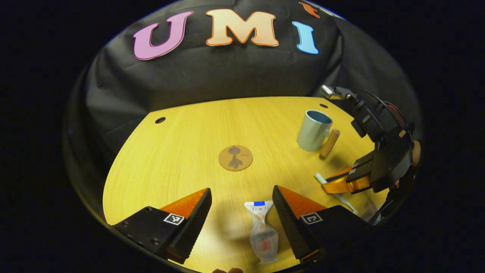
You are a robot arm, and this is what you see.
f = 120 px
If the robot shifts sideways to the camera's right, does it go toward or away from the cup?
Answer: Toward.
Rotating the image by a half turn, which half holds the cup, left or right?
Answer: Left.
